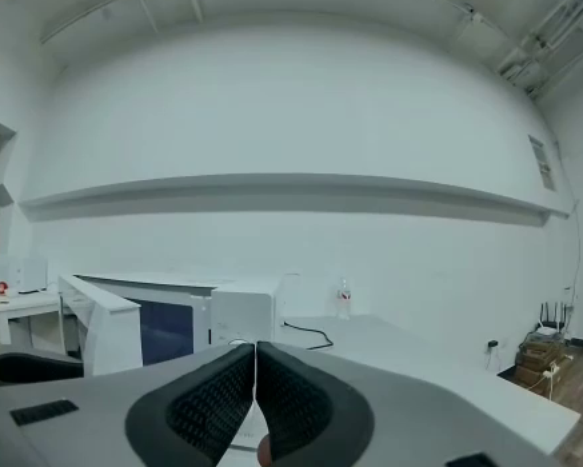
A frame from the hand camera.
The distance between the lens and the microwave at (234, 306) is 22.8 cm.
The distance between the camera and point (187, 250) comes out to 99.1 cm.
The camera is separated from point (90, 271) by 90.1 cm.
Going straight from point (154, 88) to the microwave at (234, 306) covers 153.6 cm.
